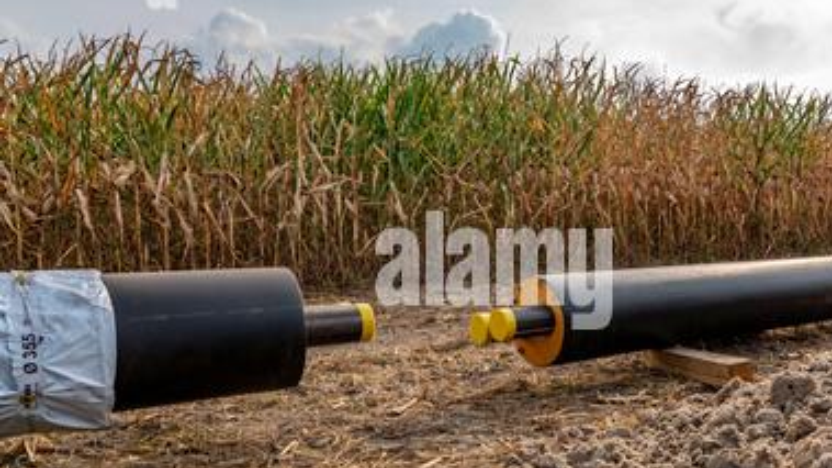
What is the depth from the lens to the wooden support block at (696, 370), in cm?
315.4
